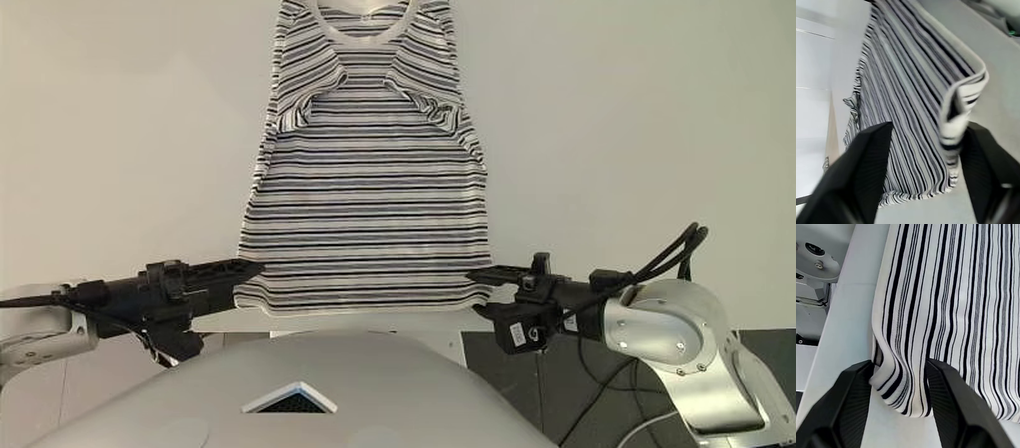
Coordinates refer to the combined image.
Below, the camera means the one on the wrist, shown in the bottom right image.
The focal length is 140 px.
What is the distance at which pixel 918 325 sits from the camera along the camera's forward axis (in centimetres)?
11.5

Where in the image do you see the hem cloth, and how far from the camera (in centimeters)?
[897, 383], 9.2 centimeters

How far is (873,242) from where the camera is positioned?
125 millimetres

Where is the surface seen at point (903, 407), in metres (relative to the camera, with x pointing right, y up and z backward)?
(-0.003, -0.048, -0.092)

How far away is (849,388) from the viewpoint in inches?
2.47

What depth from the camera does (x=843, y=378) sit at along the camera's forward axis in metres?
0.068

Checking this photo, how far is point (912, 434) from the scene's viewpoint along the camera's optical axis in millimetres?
101

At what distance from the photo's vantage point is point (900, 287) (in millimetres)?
117

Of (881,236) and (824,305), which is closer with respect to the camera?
(881,236)

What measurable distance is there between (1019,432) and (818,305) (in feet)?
1.082

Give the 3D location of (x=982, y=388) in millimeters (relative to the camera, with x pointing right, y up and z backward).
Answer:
(66, -46, -123)

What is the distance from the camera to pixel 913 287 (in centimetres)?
12.0

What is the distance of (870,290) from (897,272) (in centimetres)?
2.7

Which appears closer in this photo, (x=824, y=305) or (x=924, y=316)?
(x=924, y=316)

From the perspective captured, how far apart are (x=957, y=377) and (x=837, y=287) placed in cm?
10.6

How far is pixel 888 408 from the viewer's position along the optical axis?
3.56 inches

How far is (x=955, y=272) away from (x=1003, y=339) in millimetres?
79

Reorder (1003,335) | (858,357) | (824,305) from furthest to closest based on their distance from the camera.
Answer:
(824,305) → (1003,335) → (858,357)
